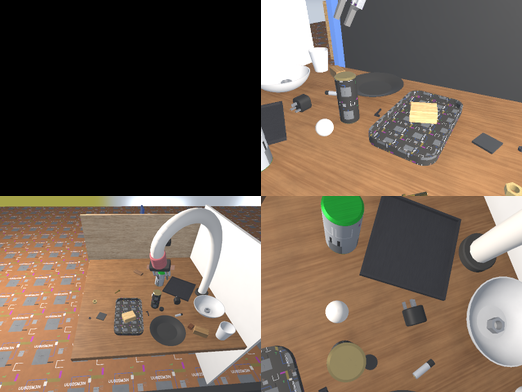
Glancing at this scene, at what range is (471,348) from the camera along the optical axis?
0.47 meters

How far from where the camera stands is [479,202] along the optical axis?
550 mm

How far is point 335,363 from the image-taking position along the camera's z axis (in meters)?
0.27

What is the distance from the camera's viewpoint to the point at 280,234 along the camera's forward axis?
0.41 m

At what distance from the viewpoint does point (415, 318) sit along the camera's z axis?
40.3 cm

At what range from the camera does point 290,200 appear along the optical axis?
0.43 m

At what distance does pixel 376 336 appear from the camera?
0.42 meters

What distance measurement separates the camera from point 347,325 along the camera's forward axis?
0.41m

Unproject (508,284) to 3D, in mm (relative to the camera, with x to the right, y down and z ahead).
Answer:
(259, -19, 478)

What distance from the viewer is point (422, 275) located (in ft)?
1.54
